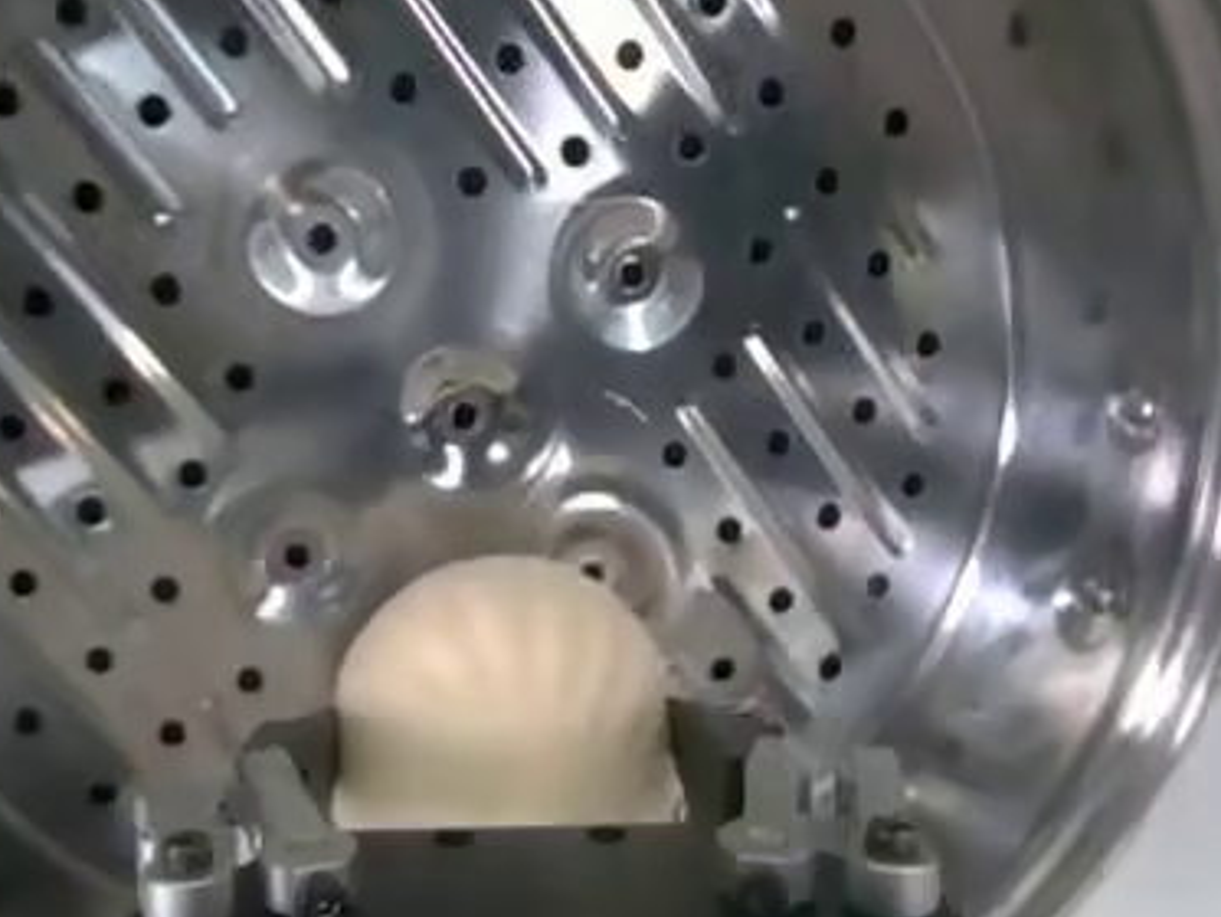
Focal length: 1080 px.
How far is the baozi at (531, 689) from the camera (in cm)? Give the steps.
Physical span ≈ 7.0 cm
Endpoints: (335, 695), (665, 685)
Span in the image = √((665 − 335)² + (695 − 685)²) = 330 px
Depth = focal length × physical span / span in the image = 1080 × 7.0 / 330 = 22.9 cm
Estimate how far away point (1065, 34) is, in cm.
22.6
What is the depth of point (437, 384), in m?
0.251
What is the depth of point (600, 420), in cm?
26.1
